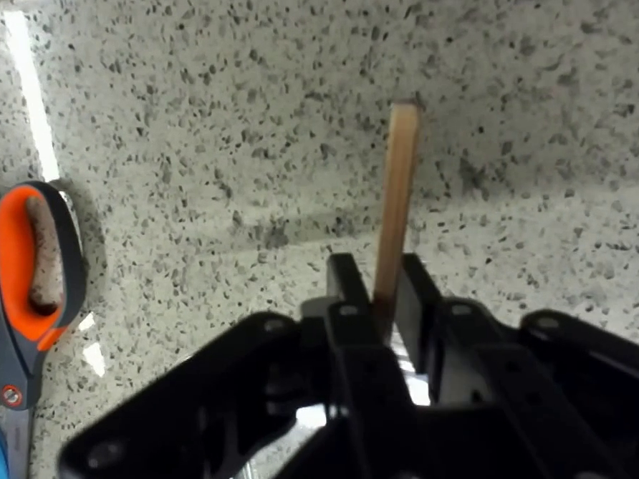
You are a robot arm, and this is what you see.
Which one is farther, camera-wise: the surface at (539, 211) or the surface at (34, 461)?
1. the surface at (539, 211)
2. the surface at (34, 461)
2.
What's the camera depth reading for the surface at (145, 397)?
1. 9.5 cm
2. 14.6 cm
1.
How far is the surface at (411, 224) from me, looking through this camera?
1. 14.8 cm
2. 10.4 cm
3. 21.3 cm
3.
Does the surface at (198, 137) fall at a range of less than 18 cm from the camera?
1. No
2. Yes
1.
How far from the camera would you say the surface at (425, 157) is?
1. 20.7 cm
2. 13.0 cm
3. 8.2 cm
1.
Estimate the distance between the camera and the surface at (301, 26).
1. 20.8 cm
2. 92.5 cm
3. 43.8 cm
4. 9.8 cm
1.
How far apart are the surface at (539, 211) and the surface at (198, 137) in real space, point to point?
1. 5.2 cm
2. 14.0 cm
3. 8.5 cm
2.
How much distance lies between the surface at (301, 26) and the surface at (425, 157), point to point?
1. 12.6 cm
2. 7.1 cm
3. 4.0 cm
2.
